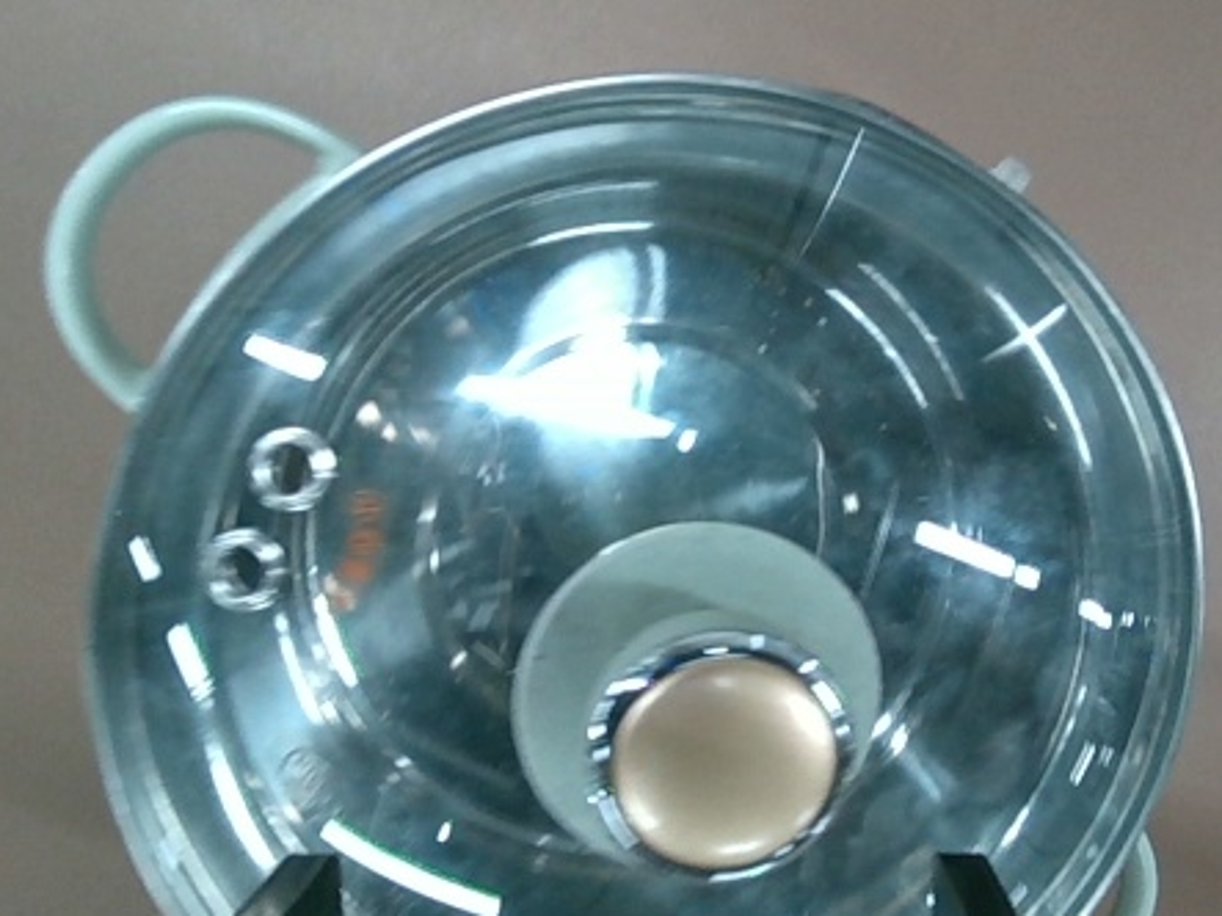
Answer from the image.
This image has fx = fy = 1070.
**Question:** How wide is the tan knob, so I know how far to open the claw?
A. 138 mm B. 71 mm C. 19 mm D. 36 mm
**Answer:** D

**Question:** what is distance of the tan knob to the camera
A. 91 mm B. 172 mm
**Answer:** B

